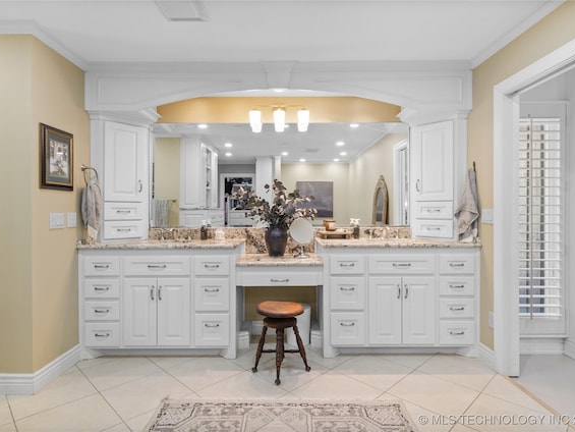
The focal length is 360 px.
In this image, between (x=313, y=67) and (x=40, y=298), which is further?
(x=313, y=67)

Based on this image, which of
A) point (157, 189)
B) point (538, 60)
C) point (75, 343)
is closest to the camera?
point (538, 60)

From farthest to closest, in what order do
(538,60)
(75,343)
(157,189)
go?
(157,189), (75,343), (538,60)

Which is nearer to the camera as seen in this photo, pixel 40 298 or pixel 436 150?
pixel 40 298

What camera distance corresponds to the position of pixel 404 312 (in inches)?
122

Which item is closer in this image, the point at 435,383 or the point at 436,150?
the point at 435,383

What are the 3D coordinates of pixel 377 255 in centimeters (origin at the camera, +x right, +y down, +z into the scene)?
(75, 33, 310)

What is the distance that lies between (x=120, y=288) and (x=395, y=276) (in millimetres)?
2325

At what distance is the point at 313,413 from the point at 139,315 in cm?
165

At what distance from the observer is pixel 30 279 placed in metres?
2.48

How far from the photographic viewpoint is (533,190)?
325 cm

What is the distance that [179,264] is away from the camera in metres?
3.05

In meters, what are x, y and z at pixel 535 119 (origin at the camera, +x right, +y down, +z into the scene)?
(2.16, -0.84, 3.23)

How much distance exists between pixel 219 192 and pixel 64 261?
1.50m

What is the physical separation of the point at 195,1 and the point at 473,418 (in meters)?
3.07

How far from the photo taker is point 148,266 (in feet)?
9.99

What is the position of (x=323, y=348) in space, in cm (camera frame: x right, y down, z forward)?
(30, 115, 314)

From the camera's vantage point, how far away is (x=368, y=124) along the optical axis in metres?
3.75

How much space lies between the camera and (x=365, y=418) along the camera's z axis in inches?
86.8

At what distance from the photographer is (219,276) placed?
3050mm

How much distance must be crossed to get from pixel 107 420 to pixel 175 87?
2600mm

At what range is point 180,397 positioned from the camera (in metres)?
2.42

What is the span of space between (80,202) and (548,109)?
4.12 metres
